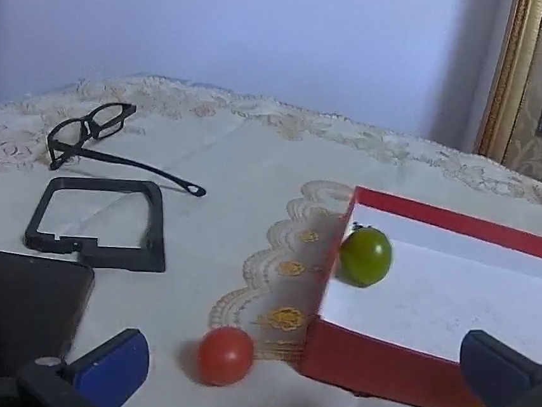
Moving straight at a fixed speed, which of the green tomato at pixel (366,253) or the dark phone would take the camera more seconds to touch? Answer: the green tomato
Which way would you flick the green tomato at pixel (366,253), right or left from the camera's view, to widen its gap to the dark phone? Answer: right
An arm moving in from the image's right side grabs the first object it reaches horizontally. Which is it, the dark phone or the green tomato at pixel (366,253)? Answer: the green tomato
